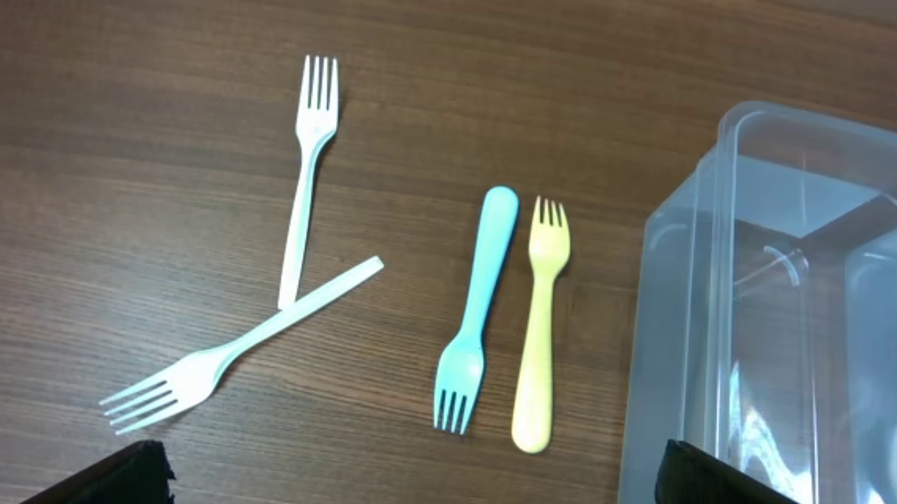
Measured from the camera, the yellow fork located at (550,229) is 32 centimetres away.
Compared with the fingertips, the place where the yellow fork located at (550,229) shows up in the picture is higher.
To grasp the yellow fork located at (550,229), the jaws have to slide right.
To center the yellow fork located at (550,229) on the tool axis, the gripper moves 8 centimetres right and 4 centimetres down.
